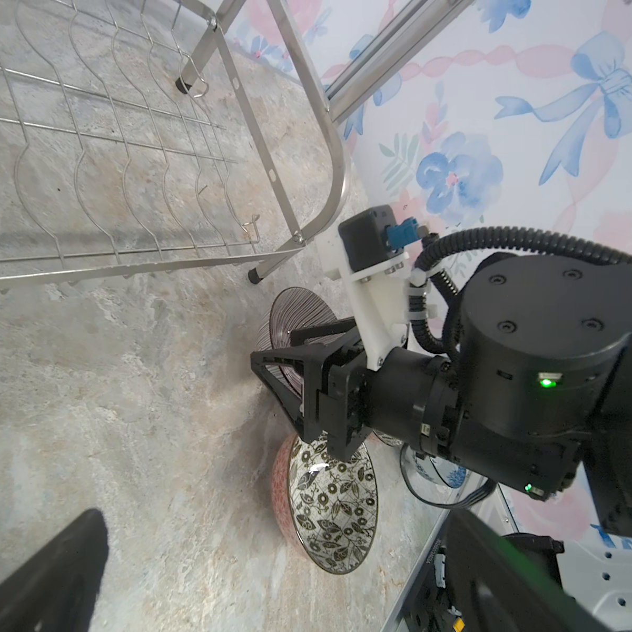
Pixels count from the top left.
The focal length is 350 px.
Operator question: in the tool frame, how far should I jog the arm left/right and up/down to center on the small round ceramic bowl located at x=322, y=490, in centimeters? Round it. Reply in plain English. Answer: It's 4 cm right and 21 cm down.
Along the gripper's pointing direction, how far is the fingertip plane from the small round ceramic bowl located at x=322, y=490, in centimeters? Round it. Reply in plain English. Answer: 18 cm more.
